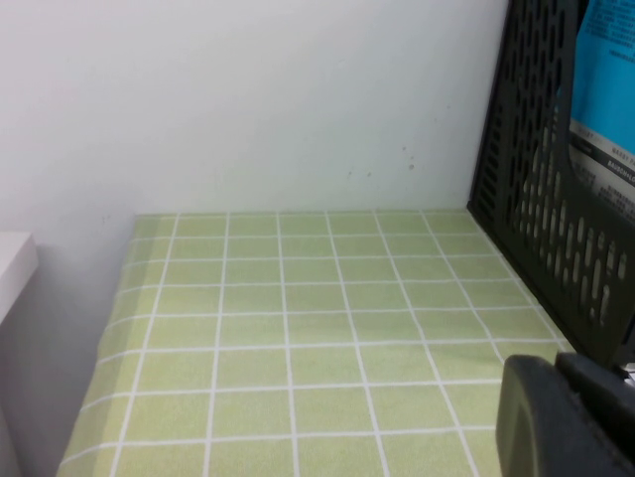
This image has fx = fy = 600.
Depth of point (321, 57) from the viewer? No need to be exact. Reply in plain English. The camera is 523mm from point (321, 57).
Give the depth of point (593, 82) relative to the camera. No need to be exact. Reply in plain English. 429mm, roughly.
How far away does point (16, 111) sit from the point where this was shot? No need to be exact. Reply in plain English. It's about 512mm away.
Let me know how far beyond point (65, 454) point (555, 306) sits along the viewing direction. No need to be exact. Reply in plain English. I'd say 117mm.
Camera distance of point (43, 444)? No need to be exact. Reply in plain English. Its depth is about 696mm.
